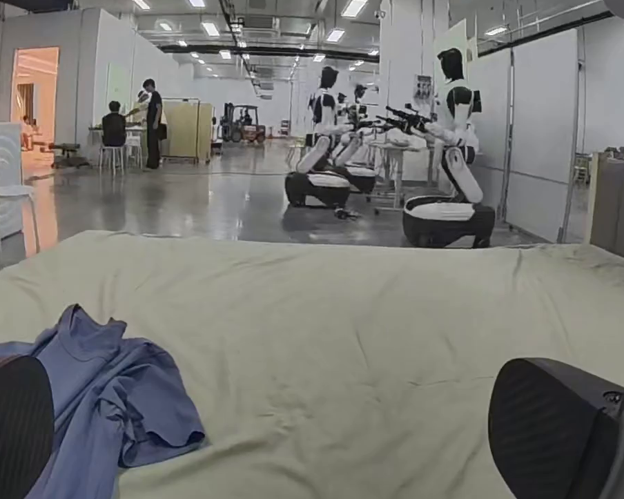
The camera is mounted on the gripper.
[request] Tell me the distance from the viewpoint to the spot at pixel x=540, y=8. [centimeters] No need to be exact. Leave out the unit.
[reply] 757
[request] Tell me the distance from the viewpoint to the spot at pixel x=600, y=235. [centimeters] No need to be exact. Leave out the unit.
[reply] 133
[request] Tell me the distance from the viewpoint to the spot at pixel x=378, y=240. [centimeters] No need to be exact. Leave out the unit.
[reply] 321
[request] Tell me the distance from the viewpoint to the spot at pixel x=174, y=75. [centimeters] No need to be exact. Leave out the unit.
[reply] 745
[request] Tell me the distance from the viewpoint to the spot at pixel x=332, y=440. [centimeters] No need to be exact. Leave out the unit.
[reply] 46
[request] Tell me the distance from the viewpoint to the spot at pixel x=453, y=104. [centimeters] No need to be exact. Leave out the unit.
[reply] 265
